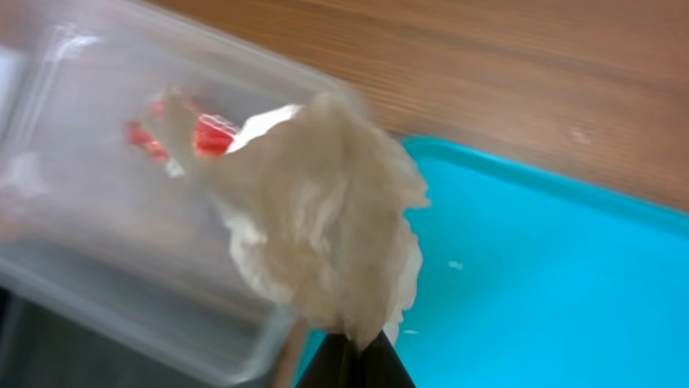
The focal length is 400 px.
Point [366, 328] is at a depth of 3.3 in.
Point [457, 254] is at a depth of 12.2 in.
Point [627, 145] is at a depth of 11.6 in.
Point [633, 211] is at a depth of 11.4 in.
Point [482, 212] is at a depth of 12.1 in.
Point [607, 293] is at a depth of 11.5 in.
